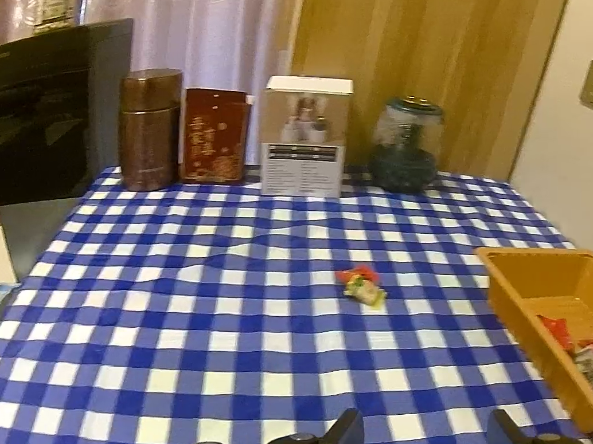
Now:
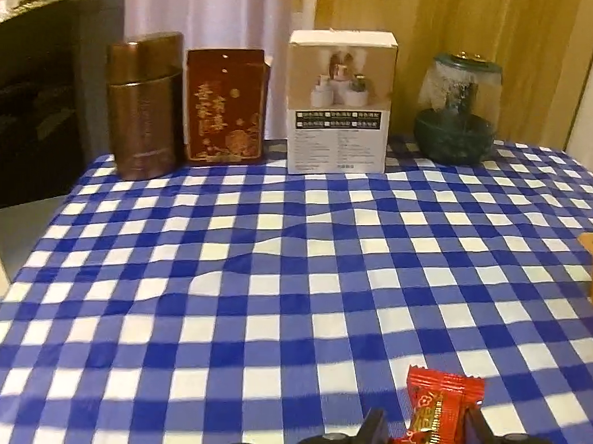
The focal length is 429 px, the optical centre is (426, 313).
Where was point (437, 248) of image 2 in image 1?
[370, 258]
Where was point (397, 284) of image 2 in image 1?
[333, 282]
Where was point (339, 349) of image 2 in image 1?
[283, 324]
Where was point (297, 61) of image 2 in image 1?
[271, 103]
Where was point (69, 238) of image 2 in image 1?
[83, 232]
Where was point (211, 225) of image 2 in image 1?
[196, 231]
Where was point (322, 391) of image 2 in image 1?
[265, 349]
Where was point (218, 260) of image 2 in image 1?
[200, 257]
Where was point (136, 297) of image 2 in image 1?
[137, 279]
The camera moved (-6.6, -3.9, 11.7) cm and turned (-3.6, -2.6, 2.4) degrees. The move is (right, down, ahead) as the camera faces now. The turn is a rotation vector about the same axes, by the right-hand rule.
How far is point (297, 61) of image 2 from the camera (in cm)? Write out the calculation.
In image 1: (271, 103)
Lens distortion: too large to triangulate
Estimated depth ≈ 43.4 cm
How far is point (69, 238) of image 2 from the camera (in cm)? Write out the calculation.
In image 1: (83, 232)
Lens distortion: too large to triangulate
Estimated depth ≈ 35.5 cm
